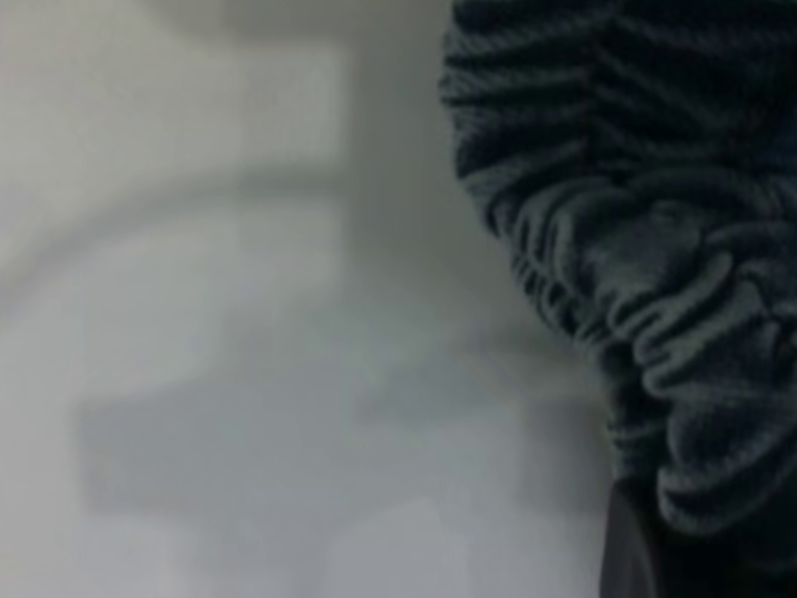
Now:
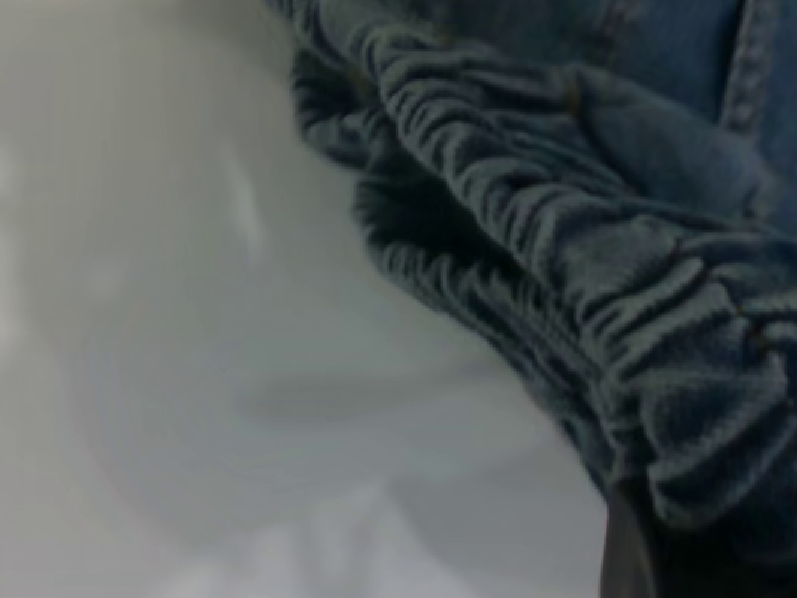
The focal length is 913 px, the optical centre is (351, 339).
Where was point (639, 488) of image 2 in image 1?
on the gripper
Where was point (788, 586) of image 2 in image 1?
on the gripper
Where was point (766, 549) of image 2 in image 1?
on the gripper
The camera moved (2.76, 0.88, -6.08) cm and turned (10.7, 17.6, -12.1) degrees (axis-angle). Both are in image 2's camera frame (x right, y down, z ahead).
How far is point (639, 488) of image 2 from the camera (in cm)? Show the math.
Match in image 1: it moves with the camera, so can't triangulate
Depth ≈ 11.4 cm
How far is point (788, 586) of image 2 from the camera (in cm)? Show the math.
Match in image 1: it moves with the camera, so can't triangulate
Depth ≈ 9.9 cm
